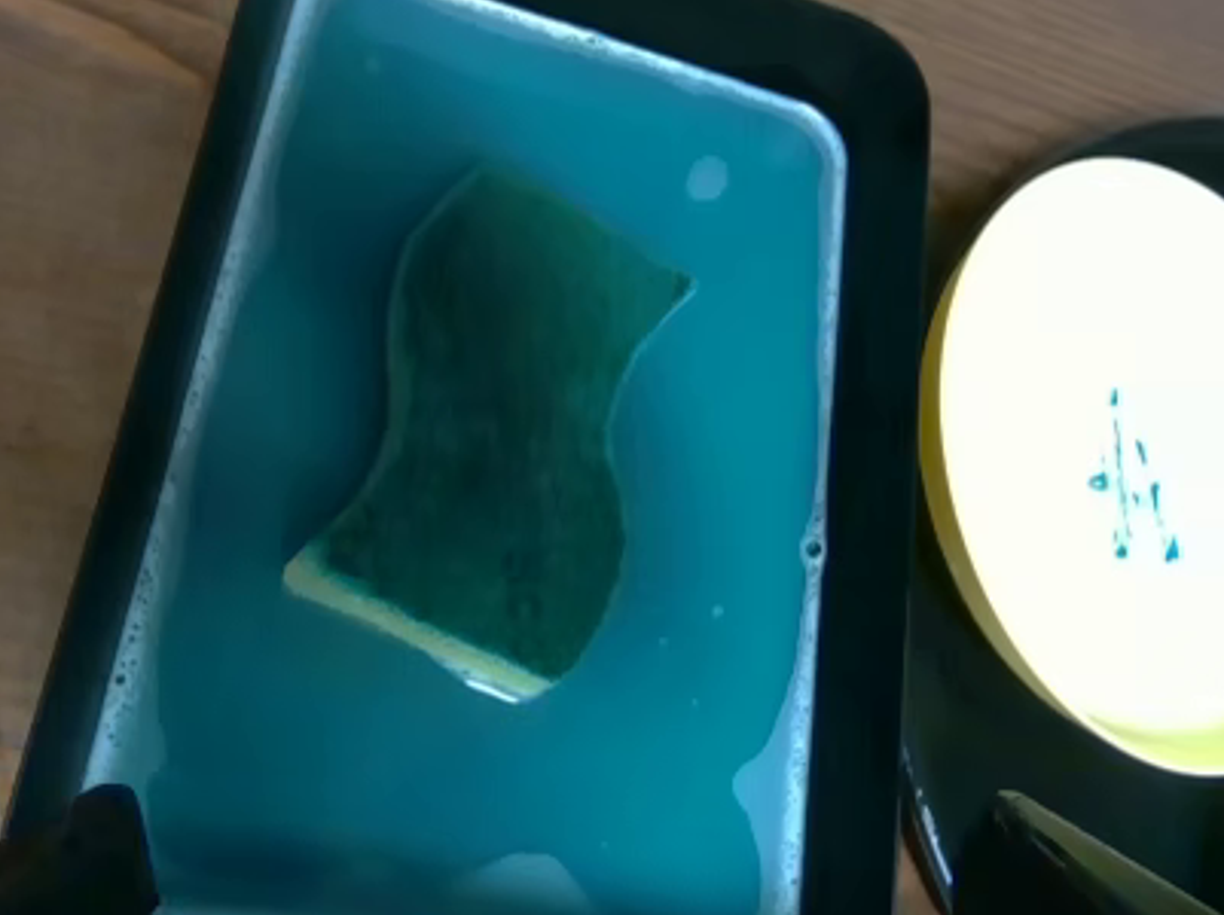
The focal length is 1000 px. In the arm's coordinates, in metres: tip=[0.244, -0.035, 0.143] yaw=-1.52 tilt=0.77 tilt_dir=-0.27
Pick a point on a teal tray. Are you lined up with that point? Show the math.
Teal tray: at (886, 306)
Going straight down, the gripper lands at: (366, 793)
Gap right in the image ≈ 0.136 m
Gap up in the image ≈ 0.133 m
Image right, in the arm's axes = (cos(yaw), sin(yaw)) = (cos(-1.52), sin(-1.52)) = (0.051, -0.999)
Image up, in the arm's axes = (-sin(yaw), cos(yaw)) = (0.999, 0.051)
Move = gap right · image right + gap up · image up = 0.136 · (0.051, -0.999) + 0.133 · (0.999, 0.051) = (0.140, -0.129) m
Goal = tip + move = (0.244, -0.035) + (0.140, -0.129) = (0.384, -0.164) m
Length of the move = √(0.140² + (-0.129)²) = 0.190 m
Lined up (within 0.02 m)? 0.190 ≥ 0.02, so no
